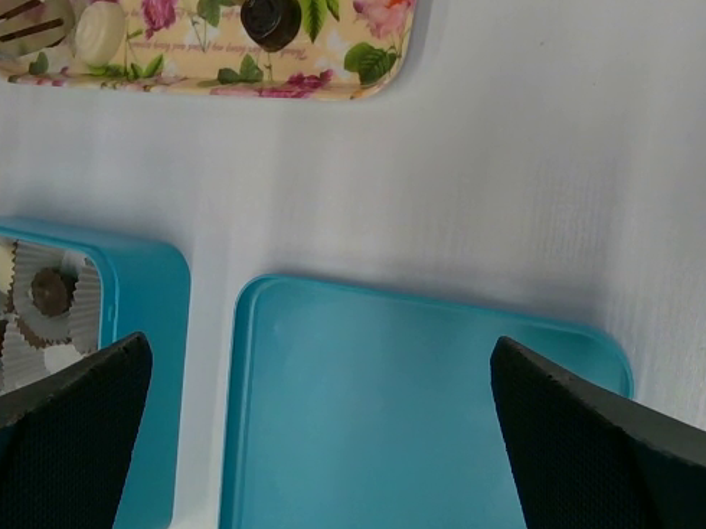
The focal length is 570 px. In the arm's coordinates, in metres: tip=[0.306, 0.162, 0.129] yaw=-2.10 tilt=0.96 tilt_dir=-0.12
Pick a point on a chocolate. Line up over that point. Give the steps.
Chocolate: at (271, 15)
Going straight down, the gripper lands at: (450, 317)
Offset right in the image ~ -0.079 m
Offset up in the image ~ 0.140 m
Image right, in the arm's axes = (cos(yaw), sin(yaw)) = (cos(-2.10), sin(-2.10)) = (-0.505, -0.863)
Image up, in the arm's axes = (-sin(yaw), cos(yaw)) = (0.863, -0.505)
Move = offset right * image right + offset up * image up = -0.079 * (-0.505, -0.863) + 0.140 * (0.863, -0.505) = (0.161, -0.003) m
Target = tip + move = (0.306, 0.162) + (0.161, -0.003) = (0.467, 0.159) m
Length of the move = sqrt(0.161**2 + (-0.003)**2) = 0.161 m
Lined up to begin with (within 0.02 m)? 0.161 >= 0.02, so no
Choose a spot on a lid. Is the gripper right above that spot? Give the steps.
Lid: at (373, 513)
Going straight down, the gripper lands at: (450, 317)
Offset right in the image ~ -0.038 m
Offset up in the image ~ -0.099 m
Image right, in the arm's axes = (cos(yaw), sin(yaw)) = (cos(-2.10), sin(-2.10)) = (-0.505, -0.863)
Image up, in the arm's axes = (-sin(yaw), cos(yaw)) = (0.863, -0.505)
Move = offset right * image right + offset up * image up = -0.038 * (-0.505, -0.863) + (-0.099) * (0.863, -0.505) = (-0.066, 0.083) m
Target = tip + move = (0.306, 0.162) + (-0.066, 0.083) = (0.240, 0.245) m
Length of the move = sqrt((-0.066)**2 + 0.083**2) = 0.106 m
Lined up (within 0.02 m)? 0.106 >= 0.02, so no
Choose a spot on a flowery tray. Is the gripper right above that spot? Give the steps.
Flowery tray: at (188, 45)
Going straight down, the gripper lands at: (450, 317)
Offset right in the image ~ -0.143 m
Offset up in the image ~ 0.142 m
Image right, in the arm's axes = (cos(yaw), sin(yaw)) = (cos(-2.10), sin(-2.10)) = (-0.505, -0.863)
Image up, in the arm's axes = (-sin(yaw), cos(yaw)) = (0.863, -0.505)
Move = offset right * image right + offset up * image up = -0.143 * (-0.505, -0.863) + 0.142 * (0.863, -0.505) = (0.195, 0.052) m
Target = tip + move = (0.306, 0.162) + (0.195, 0.052) = (0.501, 0.214) m
Length of the move = sqrt(0.195**2 + 0.052**2) = 0.202 m
Lined up (within 0.02 m)? 0.202 >= 0.02, so no
